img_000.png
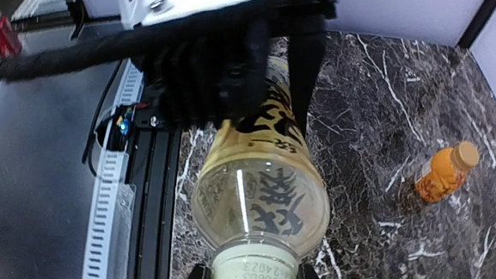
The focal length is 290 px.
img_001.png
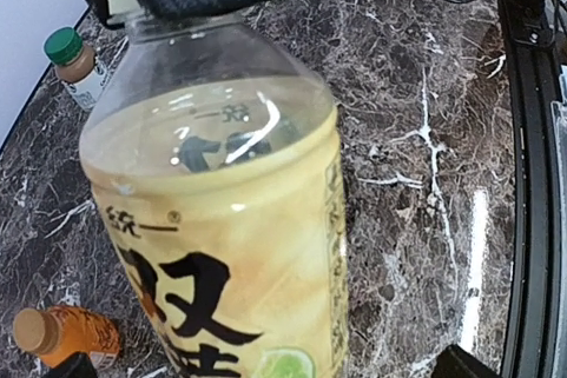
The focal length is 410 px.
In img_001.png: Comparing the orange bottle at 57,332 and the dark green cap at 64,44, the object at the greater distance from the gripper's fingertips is the dark green cap.
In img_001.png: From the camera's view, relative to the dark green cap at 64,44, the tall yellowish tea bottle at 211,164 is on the right.
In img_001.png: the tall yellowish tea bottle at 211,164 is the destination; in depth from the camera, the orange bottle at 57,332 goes closer
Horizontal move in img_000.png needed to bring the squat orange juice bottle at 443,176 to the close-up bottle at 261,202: left.
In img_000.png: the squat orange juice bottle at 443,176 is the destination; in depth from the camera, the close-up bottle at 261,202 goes farther
